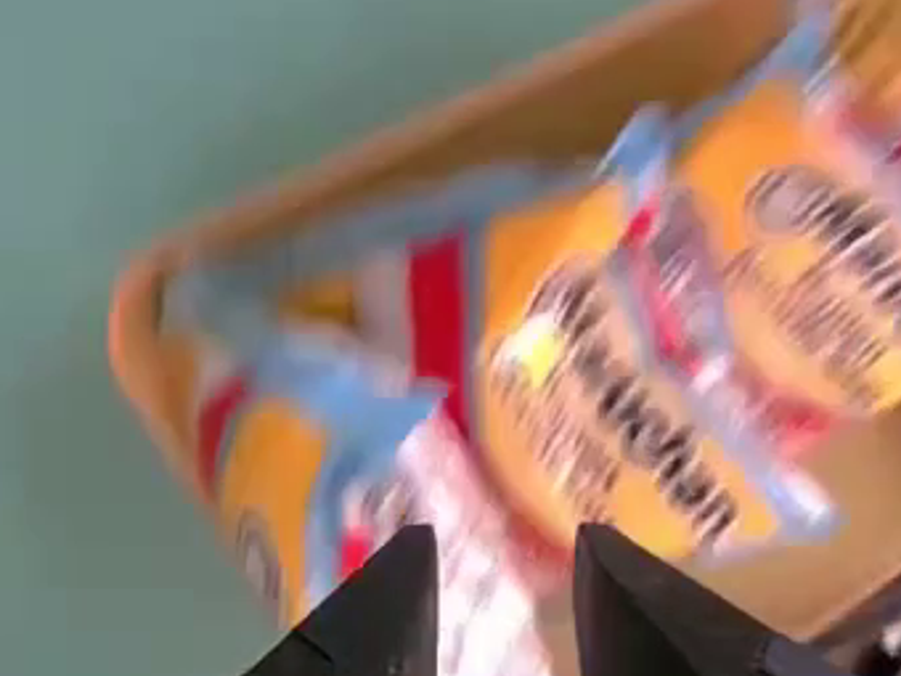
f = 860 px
How deep is the packet at 321,441 relative to the fingertips, in the gripper's pointing direction?

~7.6cm.

In which direction and by how much should the end effector translate sideways to align with the packet at 321,441?

Left: 3.7cm.

